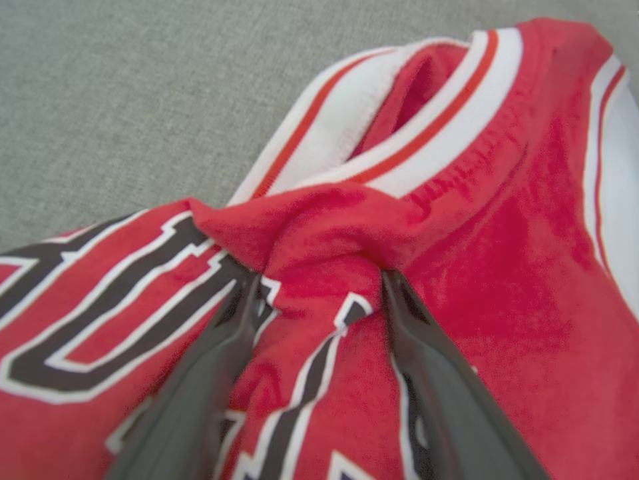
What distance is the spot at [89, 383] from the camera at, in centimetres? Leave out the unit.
6.8
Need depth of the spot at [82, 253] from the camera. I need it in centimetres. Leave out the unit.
8.0
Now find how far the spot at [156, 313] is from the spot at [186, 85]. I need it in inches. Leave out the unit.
3.1
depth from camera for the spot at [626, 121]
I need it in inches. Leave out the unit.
5.3
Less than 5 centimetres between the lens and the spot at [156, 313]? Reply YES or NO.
NO.
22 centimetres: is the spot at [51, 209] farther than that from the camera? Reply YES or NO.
NO.
